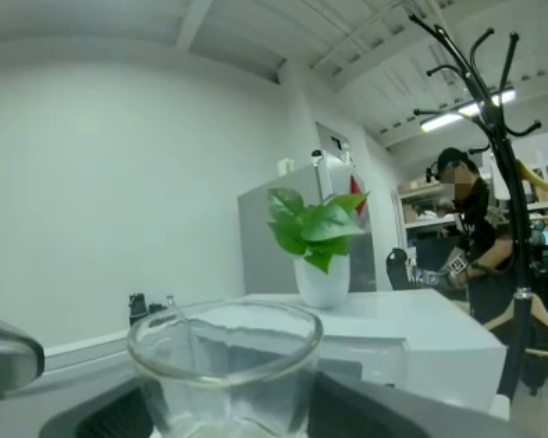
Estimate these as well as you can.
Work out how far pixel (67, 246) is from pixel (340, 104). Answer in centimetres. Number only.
252.7
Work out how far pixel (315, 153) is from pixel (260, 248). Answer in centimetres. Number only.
56.1
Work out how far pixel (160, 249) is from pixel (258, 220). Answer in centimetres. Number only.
50.6
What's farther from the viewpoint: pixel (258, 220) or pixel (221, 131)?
pixel (221, 131)
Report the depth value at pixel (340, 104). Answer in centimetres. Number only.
215.6
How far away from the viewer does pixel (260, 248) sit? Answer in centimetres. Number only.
102.9
